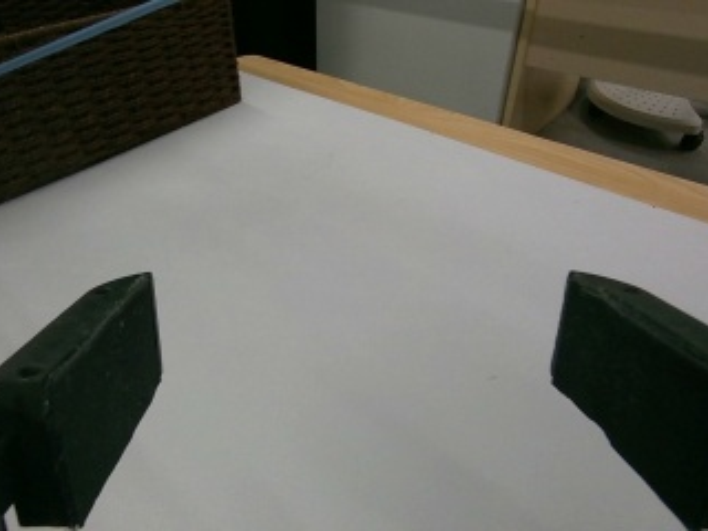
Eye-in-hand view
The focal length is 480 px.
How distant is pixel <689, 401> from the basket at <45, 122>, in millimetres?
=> 469 mm
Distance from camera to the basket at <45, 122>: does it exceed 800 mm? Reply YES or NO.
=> NO
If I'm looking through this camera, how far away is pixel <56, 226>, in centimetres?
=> 36.7 cm
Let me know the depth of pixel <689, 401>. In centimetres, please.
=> 7.4 cm
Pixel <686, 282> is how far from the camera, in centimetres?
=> 32.1 cm
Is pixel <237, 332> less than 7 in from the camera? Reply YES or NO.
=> NO
